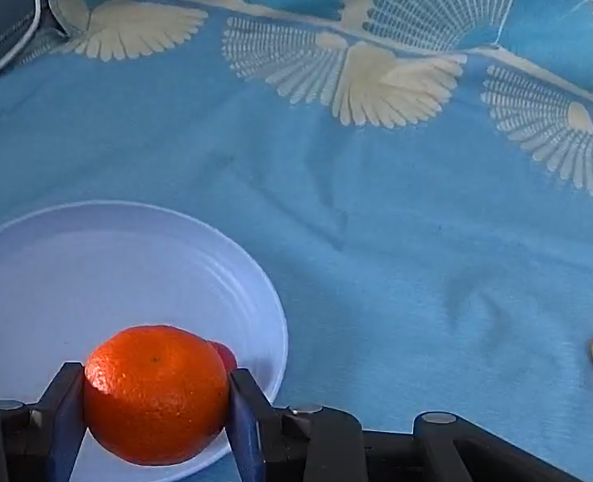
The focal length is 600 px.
**Question:** Estimate how far from the lens the bare orange is. Roughly is fine. Not visible? Then just say unknown.
**Answer:** 12 cm

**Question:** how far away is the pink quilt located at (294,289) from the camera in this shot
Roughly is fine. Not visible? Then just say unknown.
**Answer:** unknown

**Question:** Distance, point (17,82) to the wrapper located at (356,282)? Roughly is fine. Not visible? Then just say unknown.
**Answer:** unknown

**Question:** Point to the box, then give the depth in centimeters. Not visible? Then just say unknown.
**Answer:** unknown

